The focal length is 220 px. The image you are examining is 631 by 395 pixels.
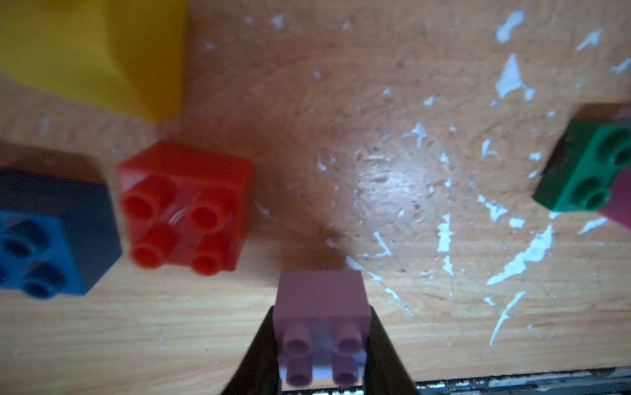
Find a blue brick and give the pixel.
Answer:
(44, 240)

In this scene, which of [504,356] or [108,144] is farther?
[504,356]

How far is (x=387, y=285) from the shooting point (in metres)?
0.110

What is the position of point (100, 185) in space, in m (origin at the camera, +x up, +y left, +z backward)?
(0.002, 0.076, -0.077)

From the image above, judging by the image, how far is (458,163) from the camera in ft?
0.270

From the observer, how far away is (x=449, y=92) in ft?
0.232

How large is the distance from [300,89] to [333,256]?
0.217ft

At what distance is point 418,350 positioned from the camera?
139 mm

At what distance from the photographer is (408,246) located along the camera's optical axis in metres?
0.099

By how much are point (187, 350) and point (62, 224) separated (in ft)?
0.318

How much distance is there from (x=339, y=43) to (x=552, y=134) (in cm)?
8.3

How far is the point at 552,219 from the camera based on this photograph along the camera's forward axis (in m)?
0.098

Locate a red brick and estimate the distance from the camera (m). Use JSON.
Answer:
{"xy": [186, 208], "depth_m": 0.062}

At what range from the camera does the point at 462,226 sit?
96 millimetres

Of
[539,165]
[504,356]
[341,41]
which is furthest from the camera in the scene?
[504,356]

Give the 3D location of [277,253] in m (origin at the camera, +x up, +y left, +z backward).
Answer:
(-0.026, 0.018, -0.097)

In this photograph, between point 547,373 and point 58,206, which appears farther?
point 547,373

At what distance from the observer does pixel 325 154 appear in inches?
3.05

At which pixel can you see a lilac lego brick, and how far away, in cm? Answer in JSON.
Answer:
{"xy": [322, 300], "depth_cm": 7.6}
